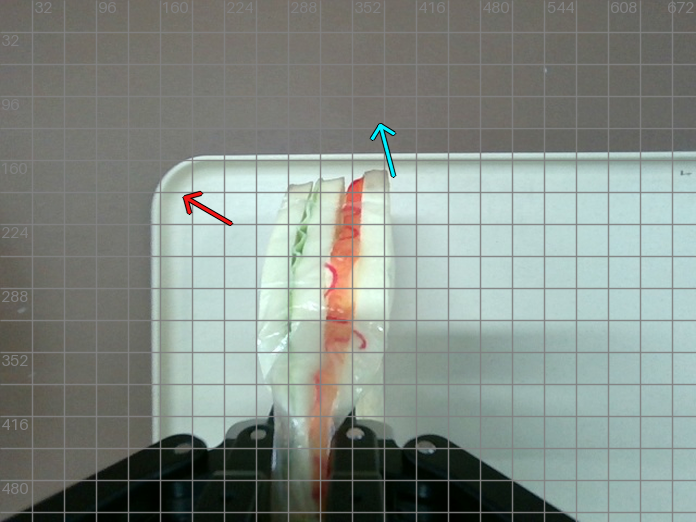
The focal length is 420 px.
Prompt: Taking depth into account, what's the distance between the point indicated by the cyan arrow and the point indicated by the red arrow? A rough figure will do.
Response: Approx. 135 mm.

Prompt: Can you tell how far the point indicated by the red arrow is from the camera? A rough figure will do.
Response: Approx. 274 mm.

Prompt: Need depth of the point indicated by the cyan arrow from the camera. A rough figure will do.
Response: Approx. 271 mm.

